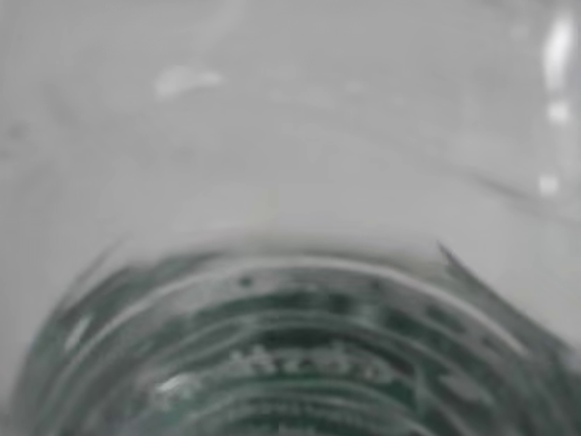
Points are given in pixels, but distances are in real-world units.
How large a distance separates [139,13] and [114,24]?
2.0 cm

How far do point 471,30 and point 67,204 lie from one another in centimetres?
25.7

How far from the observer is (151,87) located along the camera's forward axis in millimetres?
343

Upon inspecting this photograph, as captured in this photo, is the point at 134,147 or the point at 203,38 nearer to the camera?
the point at 134,147

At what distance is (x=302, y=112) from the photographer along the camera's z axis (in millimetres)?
330

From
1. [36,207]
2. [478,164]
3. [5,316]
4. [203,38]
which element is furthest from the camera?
[203,38]

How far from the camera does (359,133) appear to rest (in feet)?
1.04

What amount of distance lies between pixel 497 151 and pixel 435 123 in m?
0.03

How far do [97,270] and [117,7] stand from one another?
0.24 m

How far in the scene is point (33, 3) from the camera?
0.44m

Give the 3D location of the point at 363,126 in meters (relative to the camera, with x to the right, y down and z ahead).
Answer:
(0.031, -0.038, 0.322)

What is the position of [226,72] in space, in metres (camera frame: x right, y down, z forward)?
(-0.030, -0.069, 0.359)

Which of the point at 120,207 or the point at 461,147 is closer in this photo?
the point at 120,207

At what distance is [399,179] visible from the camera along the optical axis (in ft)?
0.95

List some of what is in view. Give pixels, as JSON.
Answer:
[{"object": "bottle", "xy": [343, 334]}]

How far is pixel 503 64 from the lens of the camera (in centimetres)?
38.8

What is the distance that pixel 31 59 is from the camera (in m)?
0.37

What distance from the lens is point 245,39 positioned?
0.39 meters
